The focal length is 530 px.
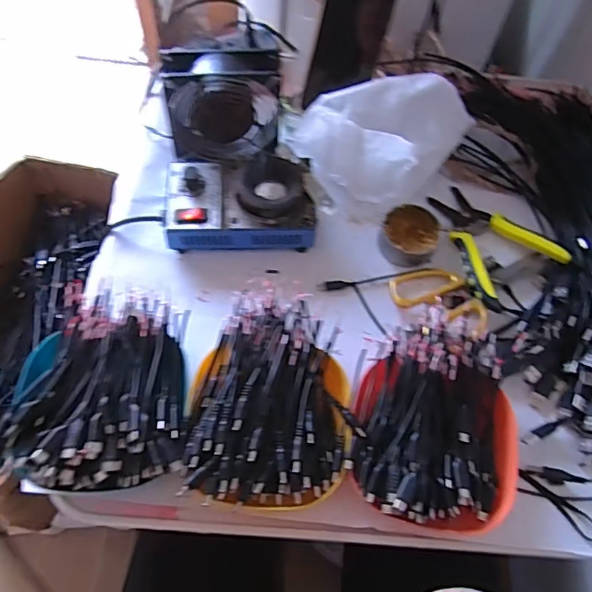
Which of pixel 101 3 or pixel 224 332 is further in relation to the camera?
pixel 101 3

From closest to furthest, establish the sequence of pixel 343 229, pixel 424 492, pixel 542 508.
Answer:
1. pixel 424 492
2. pixel 542 508
3. pixel 343 229

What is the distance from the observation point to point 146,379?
43.3 cm

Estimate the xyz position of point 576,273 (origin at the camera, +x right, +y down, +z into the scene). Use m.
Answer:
(0.283, -0.022, 0.532)

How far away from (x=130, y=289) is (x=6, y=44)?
1.281 metres

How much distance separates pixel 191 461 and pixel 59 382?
12.7 cm

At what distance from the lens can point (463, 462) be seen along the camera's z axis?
0.421 m

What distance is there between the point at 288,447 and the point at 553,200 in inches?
15.84

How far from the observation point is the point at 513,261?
1.813ft

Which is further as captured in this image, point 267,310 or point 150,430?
point 267,310

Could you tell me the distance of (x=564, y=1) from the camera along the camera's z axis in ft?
2.726

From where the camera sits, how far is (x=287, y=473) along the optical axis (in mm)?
402

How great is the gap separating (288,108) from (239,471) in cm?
41.9

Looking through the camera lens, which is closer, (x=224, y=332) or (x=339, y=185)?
(x=224, y=332)

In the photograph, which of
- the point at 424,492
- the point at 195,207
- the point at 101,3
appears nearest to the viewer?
the point at 424,492

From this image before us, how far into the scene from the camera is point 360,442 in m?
0.427

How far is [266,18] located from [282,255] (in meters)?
0.387

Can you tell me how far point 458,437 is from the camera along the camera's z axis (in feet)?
1.411

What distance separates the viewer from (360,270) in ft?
1.803

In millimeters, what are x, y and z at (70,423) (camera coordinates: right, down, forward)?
(-172, 97, 402)

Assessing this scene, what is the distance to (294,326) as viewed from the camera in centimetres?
47.1

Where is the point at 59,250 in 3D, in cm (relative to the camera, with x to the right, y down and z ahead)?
(-34.4, -6.6, 76.6)

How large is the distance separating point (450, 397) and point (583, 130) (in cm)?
40.6
